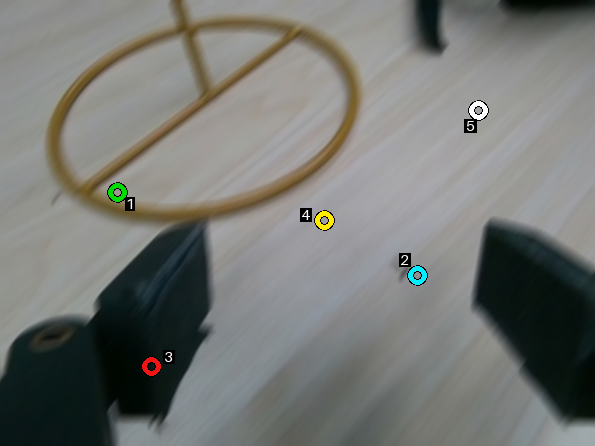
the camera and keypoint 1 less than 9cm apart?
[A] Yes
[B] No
[B]
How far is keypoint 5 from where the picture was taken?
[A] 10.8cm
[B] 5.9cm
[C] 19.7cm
[C]
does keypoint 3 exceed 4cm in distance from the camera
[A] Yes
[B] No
[A]
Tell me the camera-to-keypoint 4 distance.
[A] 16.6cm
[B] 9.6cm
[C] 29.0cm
[A]
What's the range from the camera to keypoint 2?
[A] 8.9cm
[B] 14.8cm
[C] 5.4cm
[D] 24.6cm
[B]
